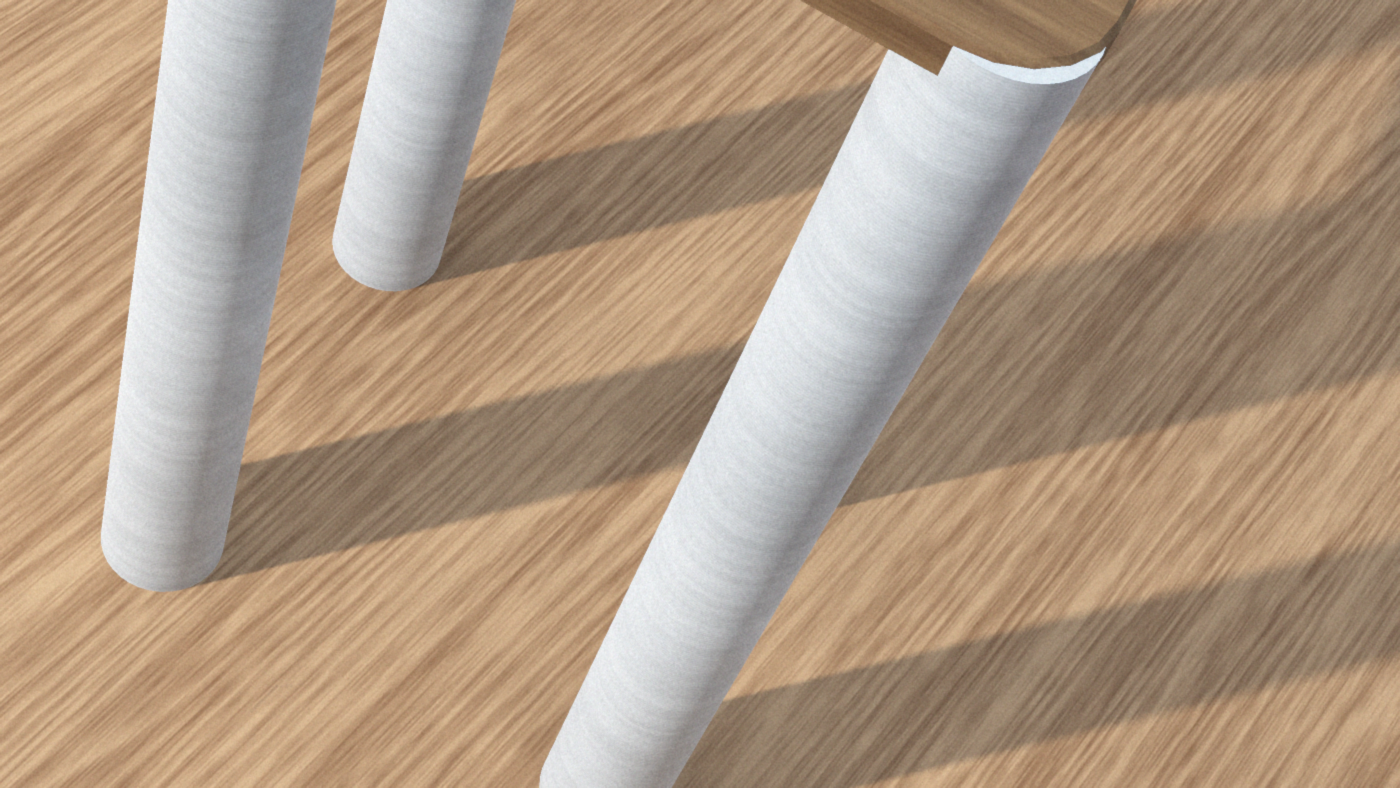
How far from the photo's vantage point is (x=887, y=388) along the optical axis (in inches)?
15.07

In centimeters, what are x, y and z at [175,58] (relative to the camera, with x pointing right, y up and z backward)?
(-8.3, 5.3, -39.6)

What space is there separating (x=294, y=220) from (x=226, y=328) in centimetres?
14.2

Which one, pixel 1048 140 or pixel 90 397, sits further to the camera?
pixel 90 397

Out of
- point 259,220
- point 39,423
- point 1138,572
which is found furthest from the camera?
point 1138,572

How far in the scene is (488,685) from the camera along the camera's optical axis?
534 mm

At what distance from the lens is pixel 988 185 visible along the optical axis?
1.117ft

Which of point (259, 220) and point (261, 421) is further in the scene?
point (261, 421)

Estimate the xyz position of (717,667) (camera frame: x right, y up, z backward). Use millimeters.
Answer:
(3, -50, -456)

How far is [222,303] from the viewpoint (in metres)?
0.442

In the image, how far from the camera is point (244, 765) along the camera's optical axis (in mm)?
510

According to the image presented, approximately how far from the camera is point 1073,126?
672mm

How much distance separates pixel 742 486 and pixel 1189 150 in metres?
0.309

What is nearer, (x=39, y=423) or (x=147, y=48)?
(x=39, y=423)

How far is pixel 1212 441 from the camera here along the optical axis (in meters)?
0.623

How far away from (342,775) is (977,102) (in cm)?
24.7

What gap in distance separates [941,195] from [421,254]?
25.3 cm

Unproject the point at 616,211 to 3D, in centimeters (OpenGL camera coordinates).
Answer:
(-2.1, 4.5, -61.5)

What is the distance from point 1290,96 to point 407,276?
26.8cm

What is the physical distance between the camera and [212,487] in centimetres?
49.7

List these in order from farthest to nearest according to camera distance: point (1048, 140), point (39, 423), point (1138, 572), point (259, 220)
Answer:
1. point (1138, 572)
2. point (39, 423)
3. point (259, 220)
4. point (1048, 140)

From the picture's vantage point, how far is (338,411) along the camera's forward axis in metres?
0.562

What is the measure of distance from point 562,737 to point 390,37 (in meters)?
0.149
